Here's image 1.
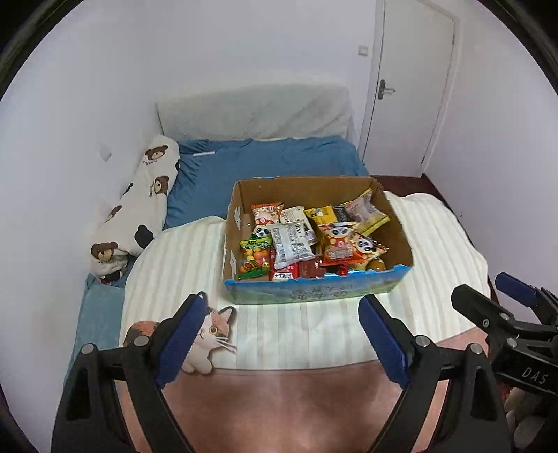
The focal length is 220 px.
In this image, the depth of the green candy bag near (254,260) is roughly 0.42 meters.
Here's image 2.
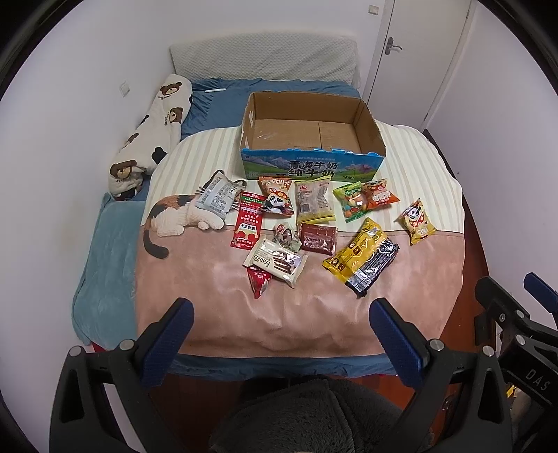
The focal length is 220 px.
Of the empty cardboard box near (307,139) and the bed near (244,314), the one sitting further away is the empty cardboard box.
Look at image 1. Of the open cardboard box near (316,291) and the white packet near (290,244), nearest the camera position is the open cardboard box.
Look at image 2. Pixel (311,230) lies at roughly 0.45 meters from the camera.
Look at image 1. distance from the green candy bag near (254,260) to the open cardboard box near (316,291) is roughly 0.14 meters
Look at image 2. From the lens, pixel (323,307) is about 0.39 meters away.
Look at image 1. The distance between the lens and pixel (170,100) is 1.20 meters.
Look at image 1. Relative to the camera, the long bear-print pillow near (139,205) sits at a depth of 0.93 meters.
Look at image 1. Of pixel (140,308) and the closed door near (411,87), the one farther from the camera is the closed door near (411,87).
